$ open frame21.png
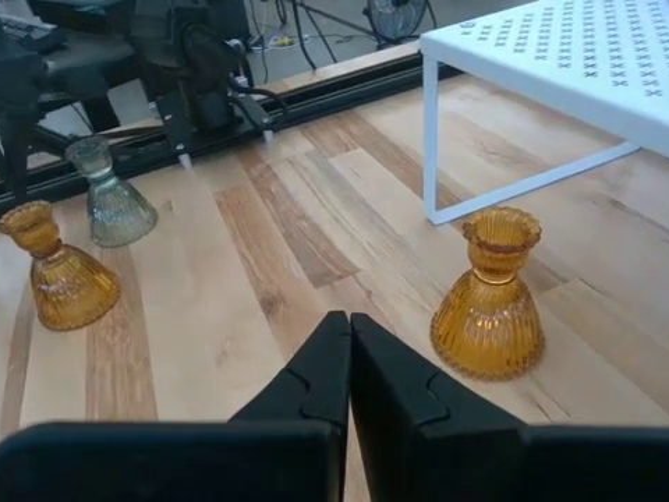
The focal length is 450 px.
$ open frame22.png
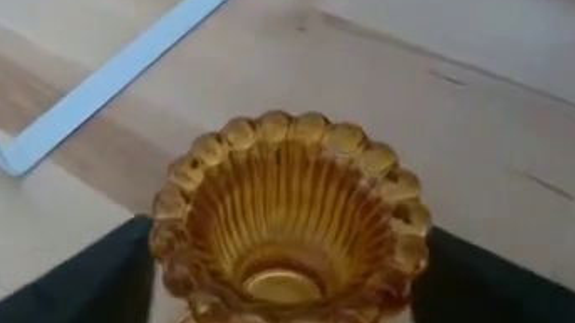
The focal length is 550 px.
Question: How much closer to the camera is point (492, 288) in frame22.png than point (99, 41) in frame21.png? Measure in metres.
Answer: 0.726

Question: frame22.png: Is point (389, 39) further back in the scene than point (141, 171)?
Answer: Yep.

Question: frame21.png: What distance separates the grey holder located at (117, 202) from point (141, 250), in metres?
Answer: 0.052

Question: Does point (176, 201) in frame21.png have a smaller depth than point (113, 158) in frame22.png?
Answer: Nope.

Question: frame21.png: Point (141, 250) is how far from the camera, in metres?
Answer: 0.410

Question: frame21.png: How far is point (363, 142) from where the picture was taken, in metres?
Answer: 0.518

